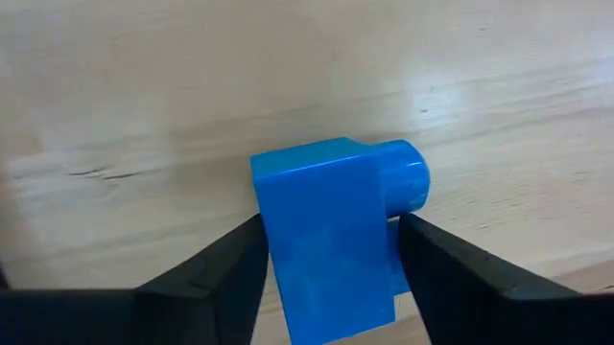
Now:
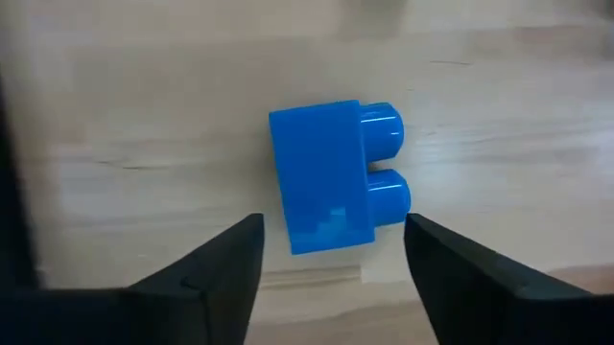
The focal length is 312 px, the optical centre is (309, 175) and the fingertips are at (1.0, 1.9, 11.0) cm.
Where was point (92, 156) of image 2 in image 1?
[63, 165]
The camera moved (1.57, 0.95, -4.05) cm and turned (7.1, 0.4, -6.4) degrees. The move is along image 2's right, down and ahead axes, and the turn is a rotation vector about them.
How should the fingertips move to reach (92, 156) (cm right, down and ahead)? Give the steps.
Match in image 1: (63, 165)
Lens distortion: small
Without the rotation = (63, 165) rotated by (-7.1, -0.4, 6.4) degrees = (60, 176)
Parallax in x = 60 - 92 = -32 px
Pixels from centre = 60 - 309 = -249 px
Depth = (focal length · move right - pixels from centre · move ahead) / parallax = (312 · 1.57 - (-249) · (-4.05)) / (-32) = (489.84 - 1008.45) / (-32) = -518.61 / (-32) = 16.2 cm
Right of the camera = (x - centre x) · depth / focal length = (92 - 309) · 16.2 / 312 = -11.3 cm
Down from the camera = (y - centre y) · depth / focal length = (156 - 175) · 16.2 / 312 = -1.0 cm
Offset = (right, down, depth) - fingertips = (-11.3, -1.0, 16.2) - (1.0, 1.9, 11.0) = (-12.3, -2.9, 5.2) cm
Between the fingers? no
